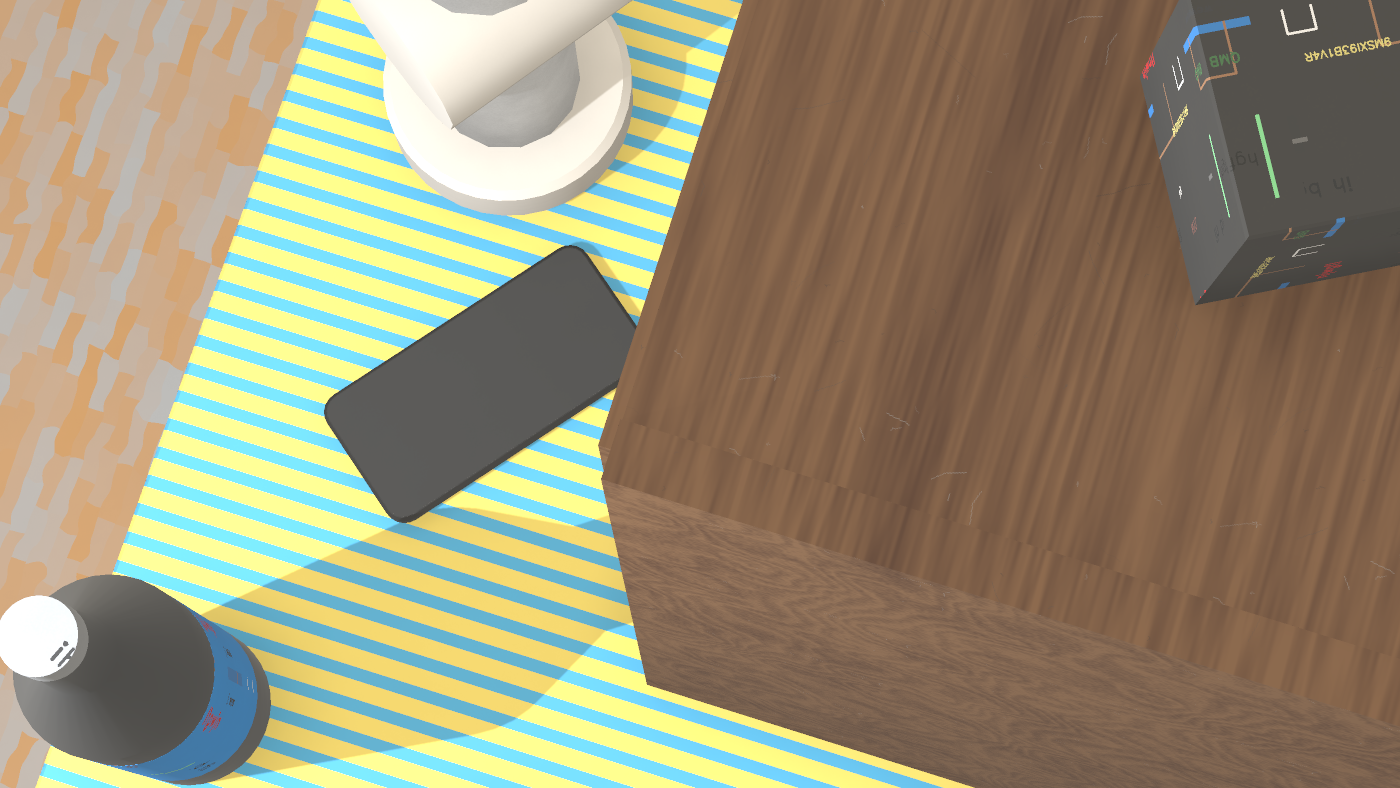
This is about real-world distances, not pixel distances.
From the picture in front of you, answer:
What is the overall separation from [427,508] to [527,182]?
0.538ft

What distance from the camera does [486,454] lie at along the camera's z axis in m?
1.289

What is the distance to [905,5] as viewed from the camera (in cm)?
72.3

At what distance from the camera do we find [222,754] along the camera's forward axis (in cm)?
120.9

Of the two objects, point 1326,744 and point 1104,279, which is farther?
point 1326,744

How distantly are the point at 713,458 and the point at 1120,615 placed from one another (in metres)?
0.113

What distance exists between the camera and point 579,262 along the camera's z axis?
1.308m

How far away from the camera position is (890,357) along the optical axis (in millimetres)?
704

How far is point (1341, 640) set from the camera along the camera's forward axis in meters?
0.689

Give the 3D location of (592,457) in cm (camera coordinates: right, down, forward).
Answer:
(-5.2, 3.1, 129.7)

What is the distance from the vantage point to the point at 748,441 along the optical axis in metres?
0.699

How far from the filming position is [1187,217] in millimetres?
695

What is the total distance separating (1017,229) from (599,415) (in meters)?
0.608

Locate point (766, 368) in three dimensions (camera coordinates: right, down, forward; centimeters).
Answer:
(1.7, -0.7, 70.3)

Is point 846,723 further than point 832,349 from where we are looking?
Yes

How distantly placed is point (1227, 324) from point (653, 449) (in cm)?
15.5
